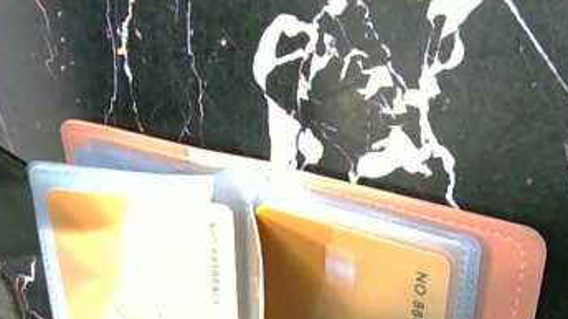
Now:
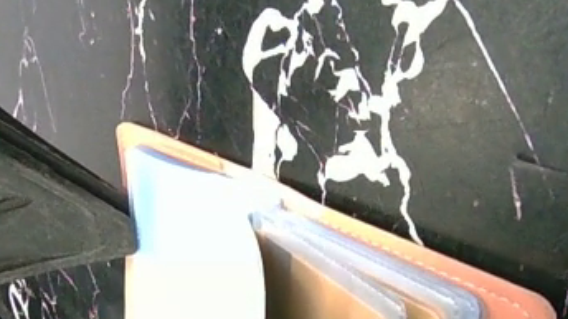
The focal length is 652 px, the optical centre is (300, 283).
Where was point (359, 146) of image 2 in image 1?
[395, 140]
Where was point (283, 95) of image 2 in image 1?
[303, 99]
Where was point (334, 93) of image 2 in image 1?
[364, 91]
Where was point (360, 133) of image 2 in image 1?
[396, 127]
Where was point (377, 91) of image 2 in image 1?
[413, 85]
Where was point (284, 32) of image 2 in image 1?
[302, 36]
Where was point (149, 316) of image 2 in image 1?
out of view
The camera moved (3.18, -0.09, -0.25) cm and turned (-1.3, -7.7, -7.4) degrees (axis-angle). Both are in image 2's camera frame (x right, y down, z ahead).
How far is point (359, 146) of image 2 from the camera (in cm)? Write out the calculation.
In image 1: (395, 140)
Lens distortion: small
Corrected for the turn = (395, 140) rotated by (1.3, 7.7, 7.4) degrees = (507, 139)
Disparity in x = 507 - 359 = 148 px
Pixels from centre = 507 - 300 = 207 px
Depth = (focal length * move right - pixels from centre * move ahead) / disparity = (652 * 3.18 - 207 * (-0.25)) / 148 = (2073.36 - (-51.75)) / 148 = 2125.11 / 148 = 14.4 cm
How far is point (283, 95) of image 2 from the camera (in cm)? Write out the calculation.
In image 1: (303, 99)
Lens distortion: small
Corrected for the turn = (303, 99) rotated by (1.3, 7.7, 7.4) degrees = (417, 88)
Disparity in x = 417 - 283 = 134 px
Pixels from centre = 417 - 300 = 117 px
Depth = (focal length * move right - pixels from centre * move ahead) / disparity = (652 * 3.18 - 117 * (-0.25)) / 134 = (2073.36 - (-29.25)) / 134 = 2102.61 / 134 = 15.7 cm
